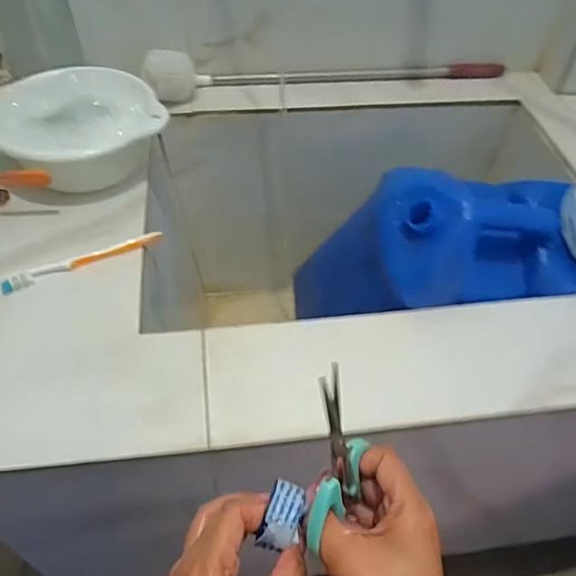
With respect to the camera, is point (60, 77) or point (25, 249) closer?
point (25, 249)

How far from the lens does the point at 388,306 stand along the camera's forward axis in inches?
23.61

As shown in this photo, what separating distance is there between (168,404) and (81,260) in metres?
0.203

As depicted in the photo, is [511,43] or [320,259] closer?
[320,259]

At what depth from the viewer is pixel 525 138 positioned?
814mm

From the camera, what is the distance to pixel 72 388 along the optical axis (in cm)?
52.2

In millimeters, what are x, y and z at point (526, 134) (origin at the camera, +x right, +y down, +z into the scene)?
(368, -237, 813)

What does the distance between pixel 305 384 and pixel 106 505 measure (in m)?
0.250

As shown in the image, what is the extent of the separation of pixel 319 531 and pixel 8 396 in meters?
0.363

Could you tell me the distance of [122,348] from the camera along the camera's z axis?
1.792ft

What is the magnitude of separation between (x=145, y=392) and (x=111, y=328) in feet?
0.283

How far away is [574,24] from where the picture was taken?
0.795 metres

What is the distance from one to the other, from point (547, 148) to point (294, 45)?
429 mm

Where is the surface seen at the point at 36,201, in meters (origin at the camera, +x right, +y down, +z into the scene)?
(-0.323, -0.111, 0.676)

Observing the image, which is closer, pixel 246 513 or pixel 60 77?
pixel 246 513

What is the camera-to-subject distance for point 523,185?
0.635 meters

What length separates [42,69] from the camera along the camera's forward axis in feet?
2.450

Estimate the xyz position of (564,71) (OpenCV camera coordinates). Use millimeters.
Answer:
(439, -344, 835)

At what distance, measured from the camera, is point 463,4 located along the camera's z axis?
83.9 cm

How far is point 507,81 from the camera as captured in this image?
0.881 m

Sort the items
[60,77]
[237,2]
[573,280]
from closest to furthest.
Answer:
[573,280]
[60,77]
[237,2]

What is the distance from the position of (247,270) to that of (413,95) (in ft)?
1.494

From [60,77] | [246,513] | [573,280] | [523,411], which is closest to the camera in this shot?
[246,513]
